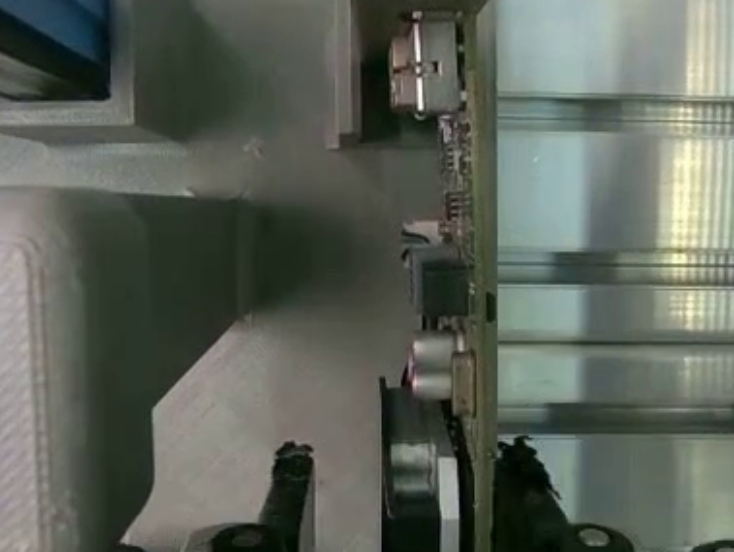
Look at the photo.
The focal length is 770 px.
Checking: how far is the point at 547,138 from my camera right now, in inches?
Approx. 7.7 inches
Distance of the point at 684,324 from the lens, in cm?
Approx. 19.9 centimeters
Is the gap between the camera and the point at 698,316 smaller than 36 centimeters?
Yes
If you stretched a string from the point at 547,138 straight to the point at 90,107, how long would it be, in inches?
Approx. 4.4 inches
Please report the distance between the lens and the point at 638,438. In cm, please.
Approx. 20.2 centimeters
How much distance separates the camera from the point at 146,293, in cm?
Approx. 6.5 centimeters
